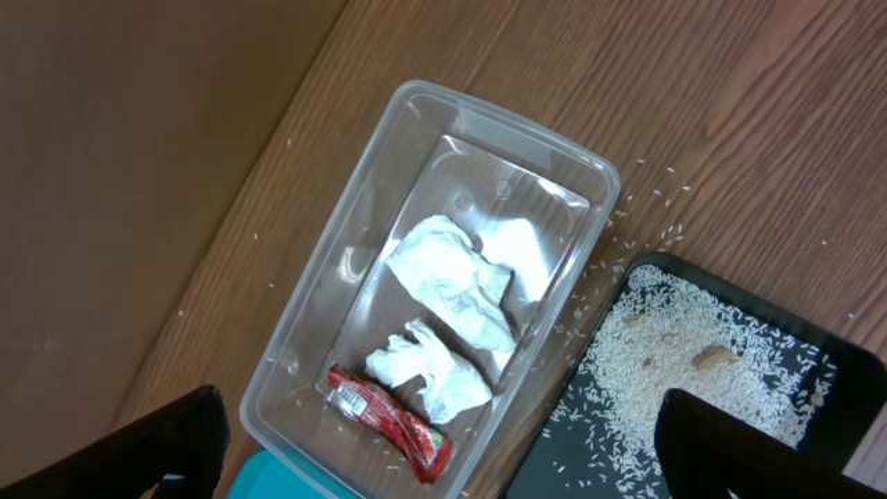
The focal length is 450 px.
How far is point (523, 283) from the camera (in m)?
0.412
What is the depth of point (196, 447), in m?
0.084
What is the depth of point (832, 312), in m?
0.348
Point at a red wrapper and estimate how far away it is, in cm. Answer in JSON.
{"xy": [358, 397], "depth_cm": 41.4}
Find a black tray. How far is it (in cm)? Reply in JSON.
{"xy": [841, 420], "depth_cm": 32.8}
